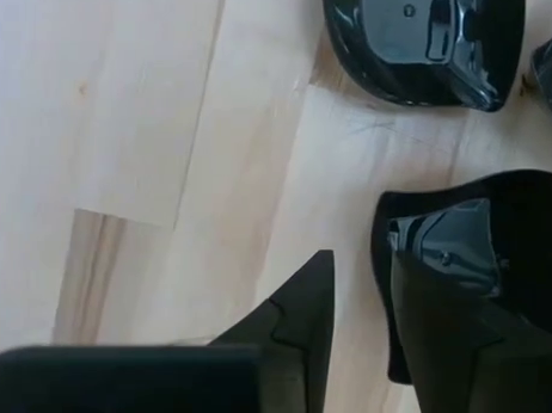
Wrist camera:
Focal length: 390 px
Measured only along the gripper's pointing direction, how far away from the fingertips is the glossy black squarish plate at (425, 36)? around 8.8 cm
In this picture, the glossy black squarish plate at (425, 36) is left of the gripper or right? right
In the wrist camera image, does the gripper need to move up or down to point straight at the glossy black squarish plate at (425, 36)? up
